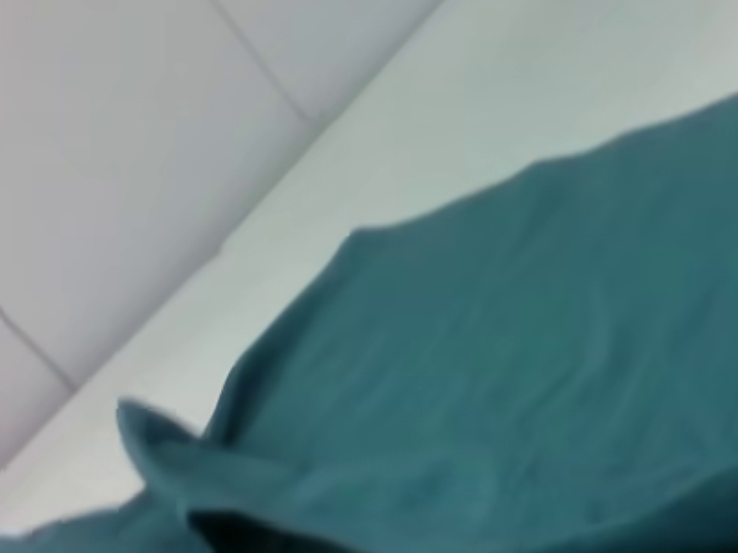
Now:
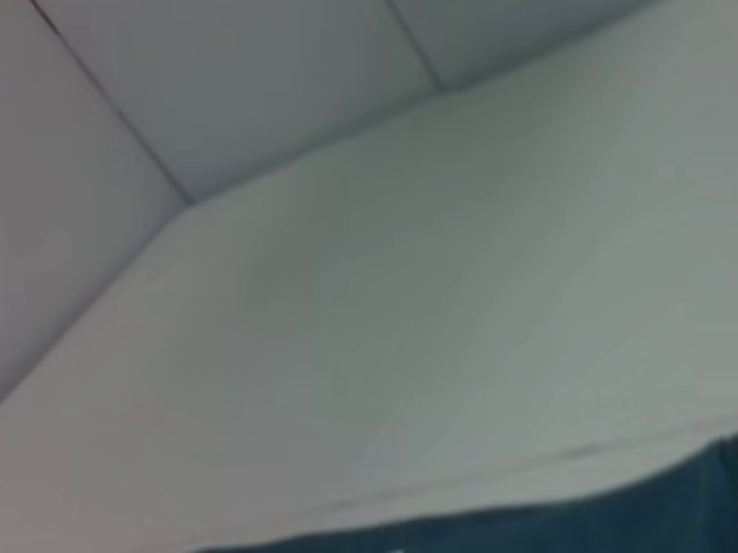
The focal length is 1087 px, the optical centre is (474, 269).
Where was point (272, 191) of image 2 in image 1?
out of view
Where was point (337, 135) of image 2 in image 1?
out of view
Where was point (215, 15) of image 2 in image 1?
out of view
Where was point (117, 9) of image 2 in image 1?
out of view
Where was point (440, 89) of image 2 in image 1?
out of view
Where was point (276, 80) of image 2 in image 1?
out of view
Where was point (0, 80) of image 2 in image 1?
out of view
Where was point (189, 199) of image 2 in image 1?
out of view
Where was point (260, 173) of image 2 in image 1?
out of view
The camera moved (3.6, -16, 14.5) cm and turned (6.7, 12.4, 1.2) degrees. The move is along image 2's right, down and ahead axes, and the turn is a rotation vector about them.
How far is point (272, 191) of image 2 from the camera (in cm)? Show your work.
In image 1: out of view, so can't triangulate
Depth by eye ≈ 114.2 cm
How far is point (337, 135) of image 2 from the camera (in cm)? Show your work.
In image 1: out of view, so can't triangulate
Depth by eye ≈ 116.1 cm
